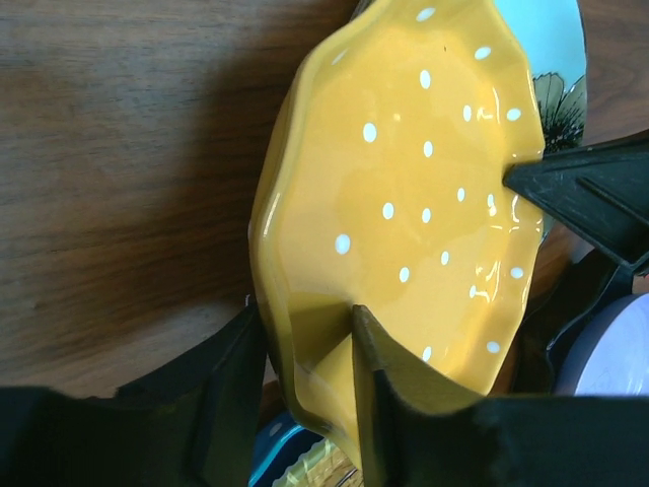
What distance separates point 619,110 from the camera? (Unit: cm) 32.2 cm
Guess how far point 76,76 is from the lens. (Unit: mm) 121 mm
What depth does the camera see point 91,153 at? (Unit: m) 0.129 m
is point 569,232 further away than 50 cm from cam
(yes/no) No
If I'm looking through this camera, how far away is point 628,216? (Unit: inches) 8.0 in
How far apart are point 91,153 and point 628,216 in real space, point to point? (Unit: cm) 24.6 cm
